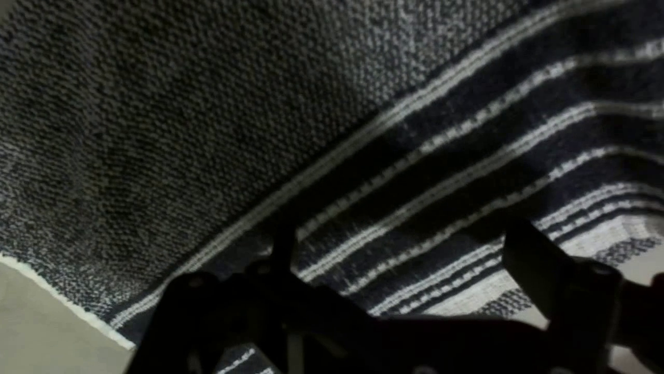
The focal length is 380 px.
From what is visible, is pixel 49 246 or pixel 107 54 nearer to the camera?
pixel 107 54

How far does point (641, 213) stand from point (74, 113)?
249mm

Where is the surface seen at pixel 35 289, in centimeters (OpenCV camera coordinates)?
(-16.0, 5.4, 20.5)

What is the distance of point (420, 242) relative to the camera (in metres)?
0.18

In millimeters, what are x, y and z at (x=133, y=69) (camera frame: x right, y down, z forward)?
(-77, -46, 147)

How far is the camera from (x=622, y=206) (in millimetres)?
171

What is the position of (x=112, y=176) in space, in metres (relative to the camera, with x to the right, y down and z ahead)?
(-0.099, -0.005, 0.170)

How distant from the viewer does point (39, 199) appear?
0.18m

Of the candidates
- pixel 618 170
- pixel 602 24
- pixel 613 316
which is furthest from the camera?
pixel 618 170

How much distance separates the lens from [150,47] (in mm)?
143

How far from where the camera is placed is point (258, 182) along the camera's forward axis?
17.0cm

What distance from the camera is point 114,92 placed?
152 millimetres

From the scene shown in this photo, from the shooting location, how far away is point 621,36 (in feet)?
0.43

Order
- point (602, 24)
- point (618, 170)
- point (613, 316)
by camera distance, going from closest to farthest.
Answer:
1. point (613, 316)
2. point (602, 24)
3. point (618, 170)

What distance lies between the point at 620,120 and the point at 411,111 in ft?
0.27

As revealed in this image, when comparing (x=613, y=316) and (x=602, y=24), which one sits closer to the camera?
(x=613, y=316)

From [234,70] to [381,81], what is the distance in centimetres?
5.7

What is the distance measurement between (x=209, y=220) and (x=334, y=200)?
6.0cm

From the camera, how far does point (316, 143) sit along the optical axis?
0.526 ft

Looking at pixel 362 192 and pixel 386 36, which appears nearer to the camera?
pixel 386 36

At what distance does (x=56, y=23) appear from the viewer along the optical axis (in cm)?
14.0

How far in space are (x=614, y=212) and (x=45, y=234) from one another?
0.880 ft

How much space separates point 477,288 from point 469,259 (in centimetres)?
2.0
